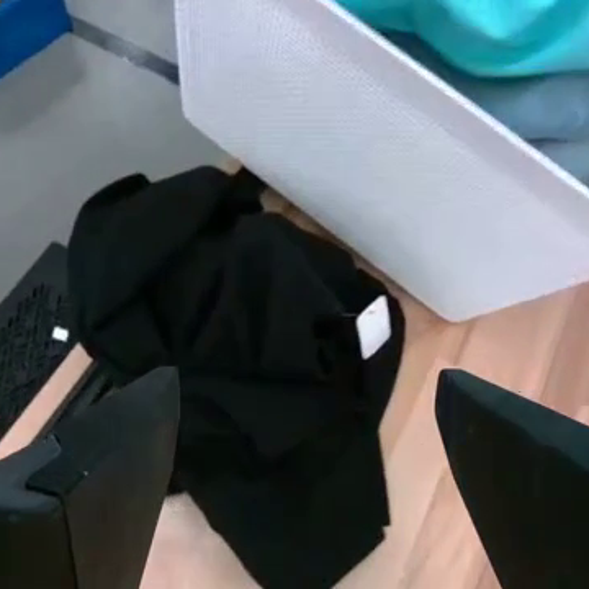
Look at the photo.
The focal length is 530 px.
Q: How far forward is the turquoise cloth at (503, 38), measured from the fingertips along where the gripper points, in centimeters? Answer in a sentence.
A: Along the tool axis, the turquoise cloth at (503, 38) sits beyond the tool tip by 20.7 cm.
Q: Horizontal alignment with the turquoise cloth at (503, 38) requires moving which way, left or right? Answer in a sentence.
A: Horizontally, the turquoise cloth at (503, 38) is offset from the gripper to the right.
